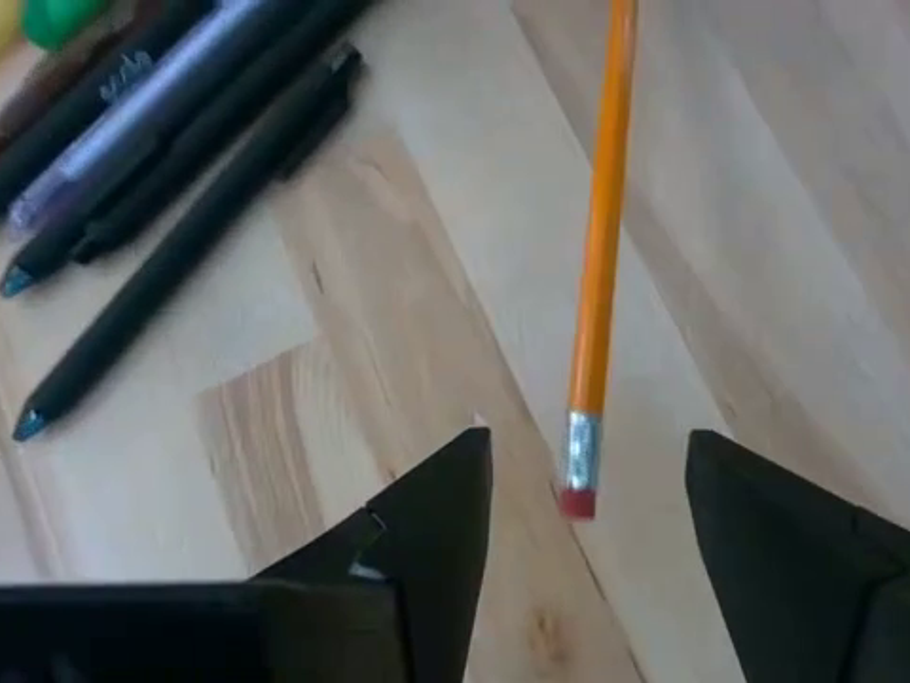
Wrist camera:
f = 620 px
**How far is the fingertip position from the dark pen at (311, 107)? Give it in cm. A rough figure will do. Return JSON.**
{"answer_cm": 13}

